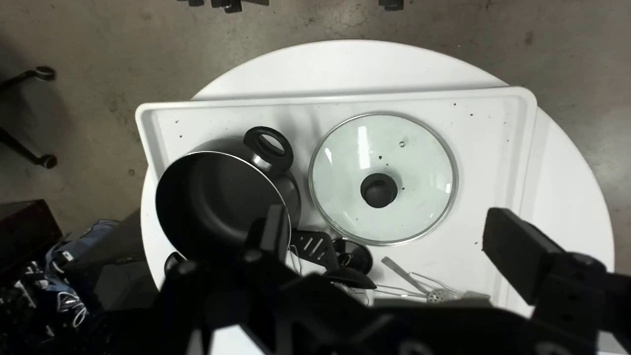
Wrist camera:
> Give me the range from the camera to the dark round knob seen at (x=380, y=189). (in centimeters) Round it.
Close to 57 centimeters.
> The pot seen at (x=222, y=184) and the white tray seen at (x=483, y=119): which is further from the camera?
Looks like the pot.
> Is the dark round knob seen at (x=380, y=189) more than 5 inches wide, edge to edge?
no
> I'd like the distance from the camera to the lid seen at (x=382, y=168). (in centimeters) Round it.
62 centimeters from the camera.
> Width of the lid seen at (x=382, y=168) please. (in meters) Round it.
Best guess: 0.25 meters.
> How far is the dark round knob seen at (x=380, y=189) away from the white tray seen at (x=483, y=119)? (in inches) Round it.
It comes to 7 inches.
